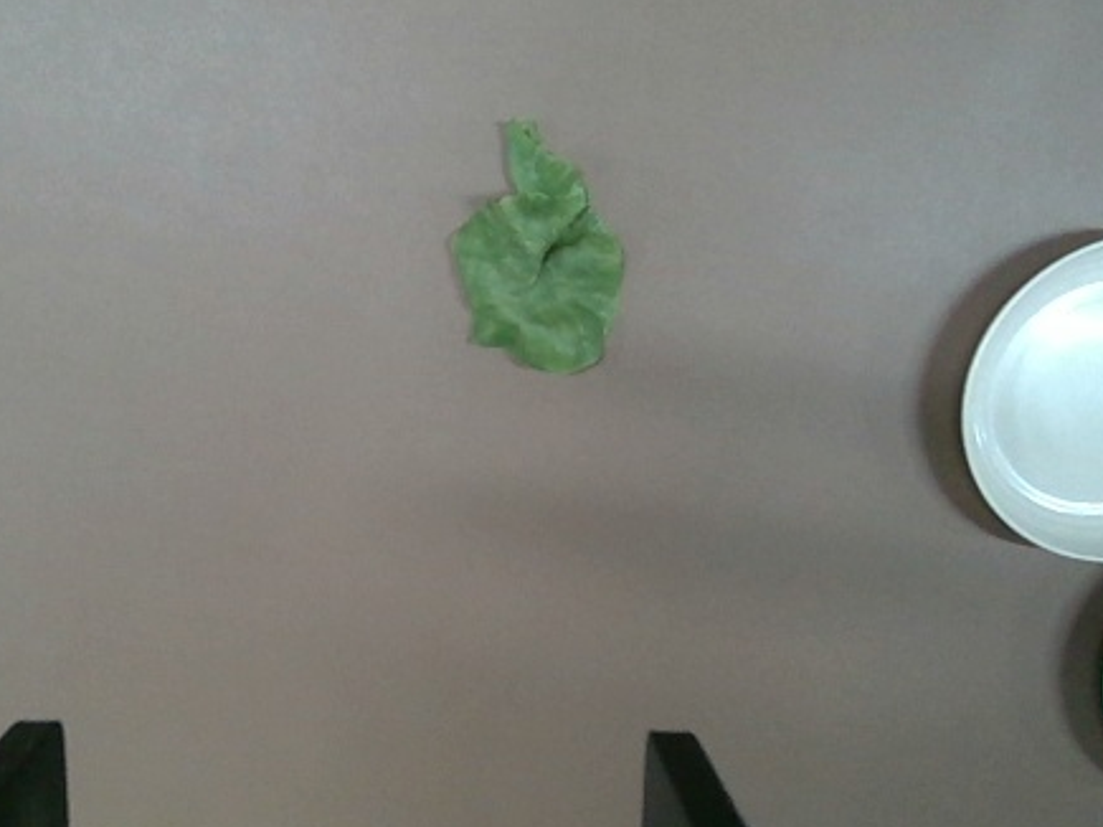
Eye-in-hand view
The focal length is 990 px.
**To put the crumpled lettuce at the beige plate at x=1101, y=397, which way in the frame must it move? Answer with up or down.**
Down

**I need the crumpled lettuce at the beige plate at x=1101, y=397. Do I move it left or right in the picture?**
Right

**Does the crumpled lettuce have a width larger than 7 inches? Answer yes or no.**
No

